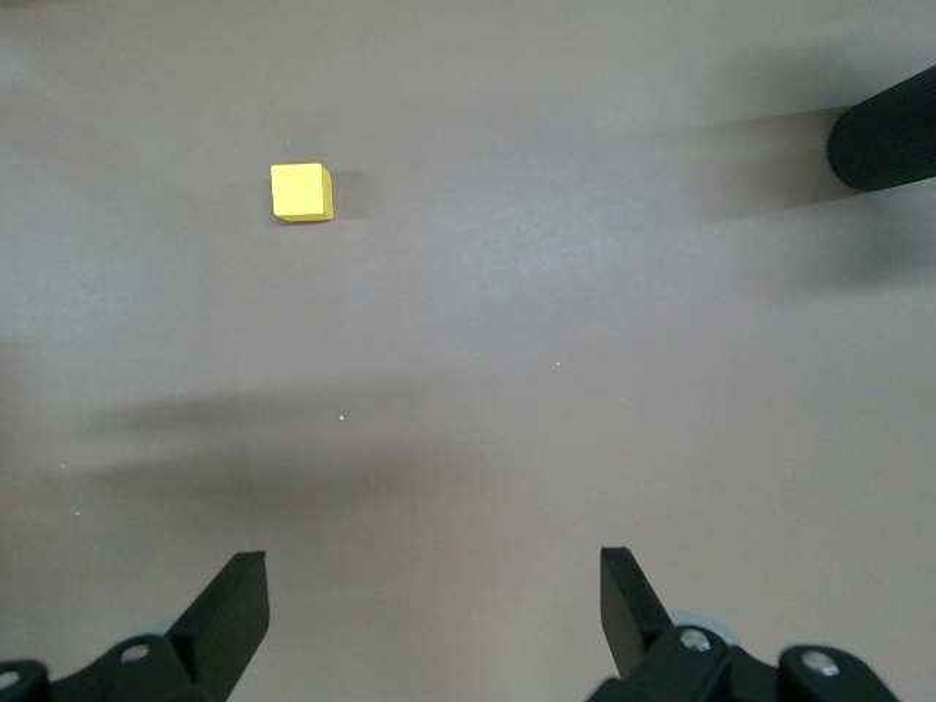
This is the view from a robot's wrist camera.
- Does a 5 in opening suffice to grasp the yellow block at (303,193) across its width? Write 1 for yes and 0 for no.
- 1
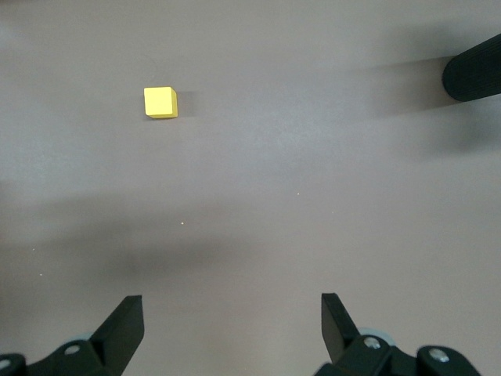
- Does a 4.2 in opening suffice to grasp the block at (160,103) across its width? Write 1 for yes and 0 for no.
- 1
